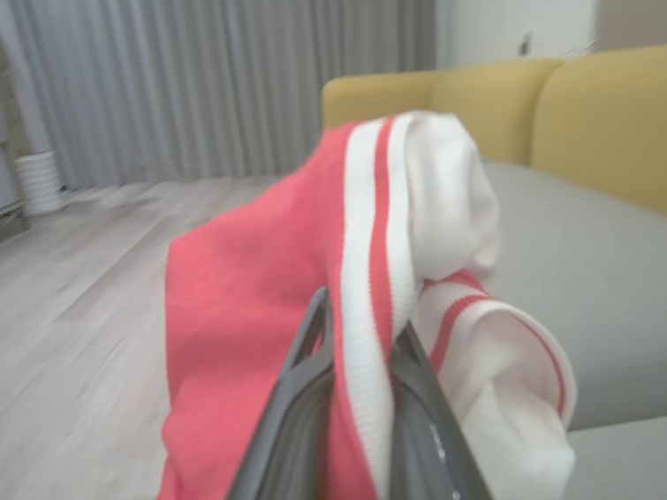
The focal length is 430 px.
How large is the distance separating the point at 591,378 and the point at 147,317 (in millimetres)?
1266

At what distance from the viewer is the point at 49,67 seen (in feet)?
10.560

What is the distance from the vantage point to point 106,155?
344.9 cm

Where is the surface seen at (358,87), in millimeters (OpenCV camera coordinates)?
(150, -946, 2558)

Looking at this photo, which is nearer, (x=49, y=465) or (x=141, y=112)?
(x=49, y=465)

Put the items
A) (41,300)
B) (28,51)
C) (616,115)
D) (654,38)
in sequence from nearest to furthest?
(616,115) → (654,38) → (41,300) → (28,51)

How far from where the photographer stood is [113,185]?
3527 mm

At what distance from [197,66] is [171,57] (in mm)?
189

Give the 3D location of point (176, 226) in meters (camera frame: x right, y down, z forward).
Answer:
(-0.811, -0.118, 2.291)

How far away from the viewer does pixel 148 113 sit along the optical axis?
11.082 feet

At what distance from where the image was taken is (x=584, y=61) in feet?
4.037

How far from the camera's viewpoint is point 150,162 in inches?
137.60

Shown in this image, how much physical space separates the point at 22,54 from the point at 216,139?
4.733ft

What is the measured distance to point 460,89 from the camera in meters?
2.050

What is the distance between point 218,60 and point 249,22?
0.354m

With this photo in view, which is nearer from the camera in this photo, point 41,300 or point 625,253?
point 625,253

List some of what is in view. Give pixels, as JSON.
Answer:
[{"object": "garment", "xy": [247, 325]}]

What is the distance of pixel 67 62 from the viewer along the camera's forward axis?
3.222 metres
